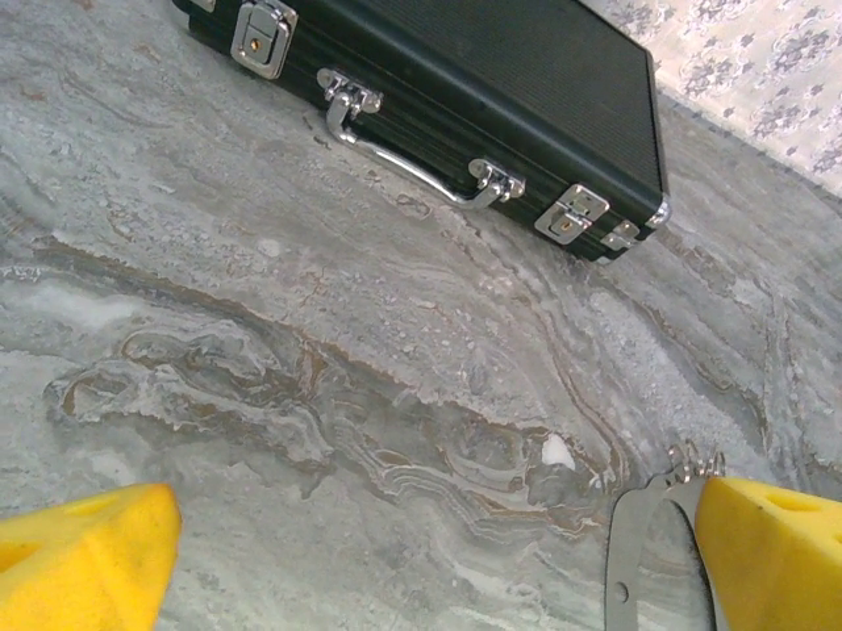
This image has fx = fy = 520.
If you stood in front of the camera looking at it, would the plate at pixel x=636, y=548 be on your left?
Yes.
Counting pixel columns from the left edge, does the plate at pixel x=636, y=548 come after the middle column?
Yes.
